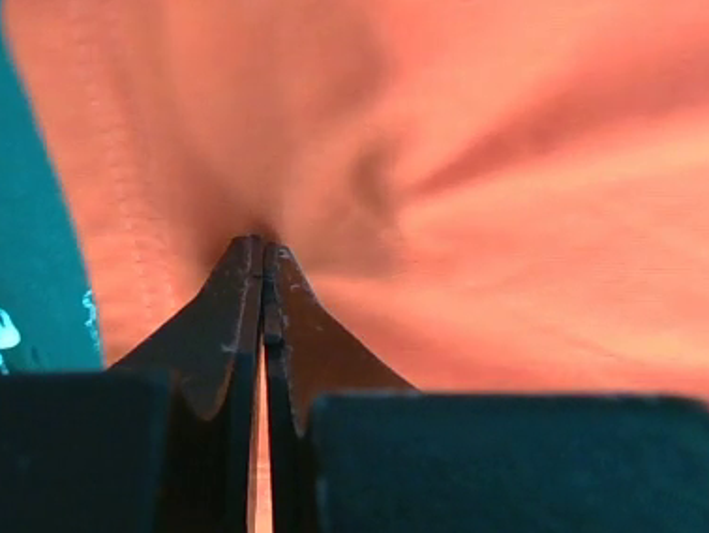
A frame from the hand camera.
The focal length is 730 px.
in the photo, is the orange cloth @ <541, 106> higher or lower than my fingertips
higher

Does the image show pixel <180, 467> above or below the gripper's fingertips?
below

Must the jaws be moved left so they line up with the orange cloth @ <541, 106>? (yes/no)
no

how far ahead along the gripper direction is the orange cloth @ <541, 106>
0.012 metres

